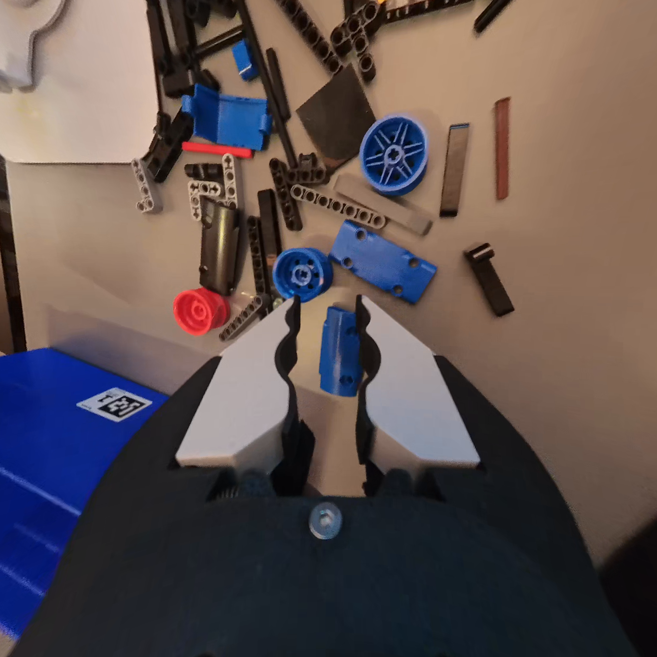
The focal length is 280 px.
Query: Range to the worktop located at 554,149 in cm? Answer in JSON.
Result: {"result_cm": 12.1}
Query: Compute the depth of the blue hinged panel located at 227,122 in camera coordinates. Use cm. Answer in JSON.
Result: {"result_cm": 15.7}
Query: how far is the red wheel hub located at 199,311 from the worktop located at 554,149 in real life
Use cm. Answer in JSON.
Result: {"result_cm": 21.3}
Query: Estimate, in the real 3D scene, the distance from the large blue spoked wheel located at 393,154 to the small blue curved panel located at 337,355. Use cm. Answer in JSON.
Result: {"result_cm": 10.8}
Query: Find the distance between the small blue wheel hub located at 302,273 and the camera. Use cm. Answer in JSON.
Result: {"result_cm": 16.2}
Query: What's the range from the camera to point 396,304 in cm? Answer in JSON.
Result: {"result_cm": 16.2}
Query: Report the depth value at the large blue spoked wheel located at 393,154. Use cm. Answer in JSON.
Result: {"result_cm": 12.7}
Query: How far is the small blue wheel hub located at 302,273 from the blue hinged panel located at 227,122 in cm? Answer in JSON.
Result: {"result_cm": 9.5}
